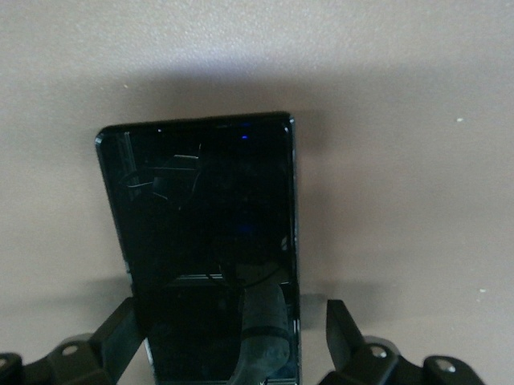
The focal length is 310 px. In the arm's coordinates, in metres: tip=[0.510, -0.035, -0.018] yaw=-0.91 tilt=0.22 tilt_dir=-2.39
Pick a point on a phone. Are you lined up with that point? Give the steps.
Phone: pixel (202, 188)
Spot straight below the gripper: (238, 306)
Offset right in the picture ≈ -0.009 m
Offset up in the picture ≈ 0.077 m
Picture right, in the arm's axes = (cos(yaw), sin(yaw)) = (cos(-0.91), sin(-0.91)) = (0.614, -0.790)
Picture up, in the arm's axes = (-sin(yaw), cos(yaw)) = (0.790, 0.614)
Move = offset right * picture right + offset up * picture up = -0.009 * (0.614, -0.790) + 0.077 * (0.790, 0.614) = (0.055, 0.054) m
Goal = tip + move = (0.510, -0.035) + (0.055, 0.054) = (0.565, 0.019) m
Length of the move = sqrt(0.055^2 + 0.054^2) = 0.077 m
Lined up (within 0.02 m)? 0.077 >= 0.02, so no
